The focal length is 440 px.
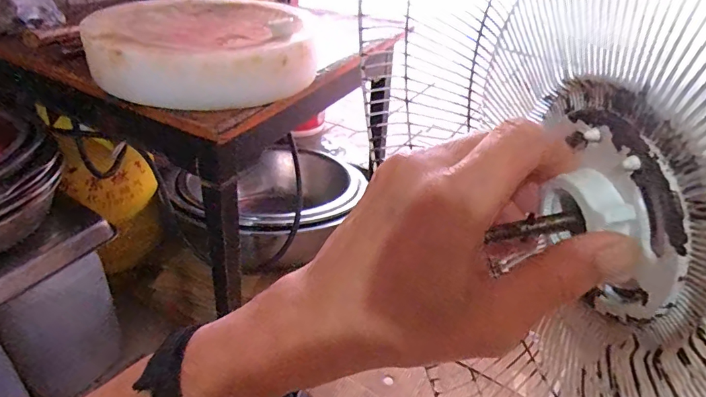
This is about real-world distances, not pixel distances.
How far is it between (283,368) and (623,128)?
17.8 cm

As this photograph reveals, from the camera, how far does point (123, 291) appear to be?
3.915 feet

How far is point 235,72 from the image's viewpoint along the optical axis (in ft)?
2.34

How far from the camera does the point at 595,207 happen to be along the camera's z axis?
0.19m

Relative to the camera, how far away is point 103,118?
950 millimetres

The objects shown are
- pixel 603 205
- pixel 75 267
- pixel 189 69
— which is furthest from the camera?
pixel 75 267

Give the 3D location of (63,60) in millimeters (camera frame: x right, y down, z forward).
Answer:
(-617, -294, 896)

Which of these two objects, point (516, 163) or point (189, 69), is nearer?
point (516, 163)

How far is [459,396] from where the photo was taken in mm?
367

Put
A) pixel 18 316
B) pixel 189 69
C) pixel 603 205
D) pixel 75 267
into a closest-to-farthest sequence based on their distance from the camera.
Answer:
pixel 603 205
pixel 189 69
pixel 18 316
pixel 75 267

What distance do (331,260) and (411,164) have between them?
5.8 centimetres

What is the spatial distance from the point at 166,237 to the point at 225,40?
0.69 metres

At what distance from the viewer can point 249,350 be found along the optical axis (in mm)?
211

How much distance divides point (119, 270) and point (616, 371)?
1.24 m

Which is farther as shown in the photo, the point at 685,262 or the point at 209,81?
the point at 209,81

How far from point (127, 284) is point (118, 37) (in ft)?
2.52

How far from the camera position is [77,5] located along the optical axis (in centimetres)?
116.5

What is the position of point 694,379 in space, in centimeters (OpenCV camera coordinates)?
(12.4, 6.6, 17.4)

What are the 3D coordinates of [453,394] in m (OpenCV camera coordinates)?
(0.081, 0.160, 0.370)

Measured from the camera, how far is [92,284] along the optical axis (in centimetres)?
91.2

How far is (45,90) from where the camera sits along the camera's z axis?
0.95 meters

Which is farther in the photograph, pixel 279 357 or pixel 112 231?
pixel 112 231

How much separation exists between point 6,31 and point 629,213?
1123 millimetres
